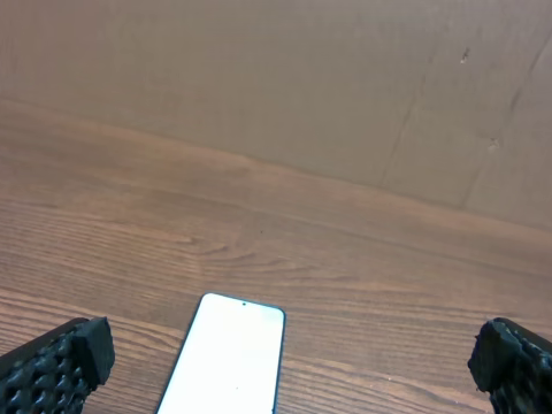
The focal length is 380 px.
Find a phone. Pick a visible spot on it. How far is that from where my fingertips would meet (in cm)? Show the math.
Where the fingertips would meet: at (275, 340), depth ~ 9.5 cm
Phone: at (223, 381), depth ~ 26.0 cm
Forward = object depth - fingertip depth = 26.0 - 9.5 = 16.5 cm
Right of the fingertips ~ -3.8 cm
Down from the fingertips ~ 8.7 cm
Total distance = sqrt(forward**2 + right**2 + down**2) = sqrt(16.5**2 + (-3.8)**2 + 8.7**2) = 19.0 cm
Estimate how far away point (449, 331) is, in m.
0.36
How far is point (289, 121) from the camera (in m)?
0.59
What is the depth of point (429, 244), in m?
0.50
